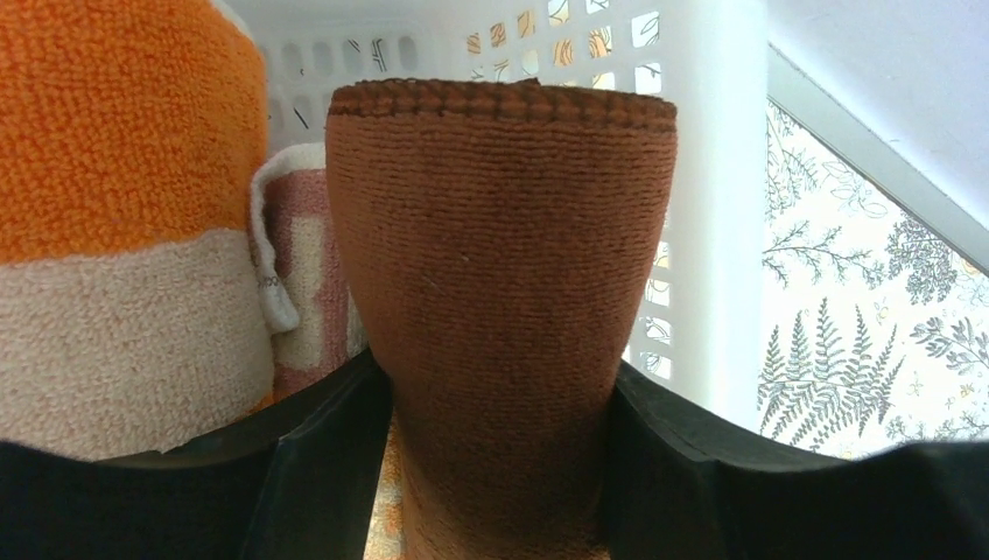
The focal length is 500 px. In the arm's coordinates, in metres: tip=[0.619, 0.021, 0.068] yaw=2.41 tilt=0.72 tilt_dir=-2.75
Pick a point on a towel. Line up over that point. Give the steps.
Towel: at (142, 320)
Where the gripper would land: (488, 350)
Gap right in the picture: about -0.078 m
Gap up in the picture: about 0.025 m
Picture right, in the arm's axes = (cos(yaw), sin(yaw)) = (cos(2.41), sin(2.41)) = (-0.744, 0.668)
Picture up, in the arm's axes = (-sin(yaw), cos(yaw)) = (-0.668, -0.744)
Move = gap right * picture right + gap up * picture up = -0.078 * (-0.744, 0.668) + 0.025 * (-0.668, -0.744) = (0.041, -0.071) m
Target = tip + move = (0.619, 0.021) + (0.041, -0.071) = (0.660, -0.050) m
Distance to move = sqrt(0.041^2 + (-0.071)^2) = 0.082 m
Lined up to begin with (within 0.02 m)? 0.082 >= 0.02, so no
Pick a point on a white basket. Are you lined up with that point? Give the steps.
White basket: at (591, 43)
Where the gripper would land: (488, 350)
Gap right in the picture: about 0.029 m
Gap up in the picture: about 0.086 m
Picture right, in the arm's axes = (cos(yaw), sin(yaw)) = (cos(2.41), sin(2.41)) = (-0.744, 0.668)
Picture up, in the arm's axes = (-sin(yaw), cos(yaw)) = (-0.668, -0.744)
Move = gap right * picture right + gap up * picture up = 0.029 * (-0.744, 0.668) + 0.086 * (-0.668, -0.744) = (-0.079, -0.045) m
Target = tip + move = (0.619, 0.021) + (-0.079, -0.045) = (0.540, -0.024) m
Distance to move = sqrt((-0.079)^2 + (-0.045)^2) = 0.091 m
Lined up (within 0.02 m)? 0.091 >= 0.02, so no
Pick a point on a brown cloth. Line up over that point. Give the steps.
Brown cloth: at (499, 180)
Where the gripper would land: (488, 350)
Gap right in the picture: about -0.019 m (measured in the arm's xy plane; from this camera angle, the point appears right of the landing spot)
Gap up in the picture: about 0.051 m
Picture right, in the arm's axes = (cos(yaw), sin(yaw)) = (cos(2.41), sin(2.41)) = (-0.744, 0.668)
Picture up, in the arm's axes = (-sin(yaw), cos(yaw)) = (-0.668, -0.744)
Move = gap right * picture right + gap up * picture up = -0.019 * (-0.744, 0.668) + 0.051 * (-0.668, -0.744) = (-0.020, -0.051) m
Target = tip + move = (0.619, 0.021) + (-0.020, -0.051) = (0.599, -0.030) m
Distance to move = sqrt((-0.020)^2 + (-0.051)^2) = 0.055 m
Lined up to begin with (within 0.02 m)? 0.055 >= 0.02, so no
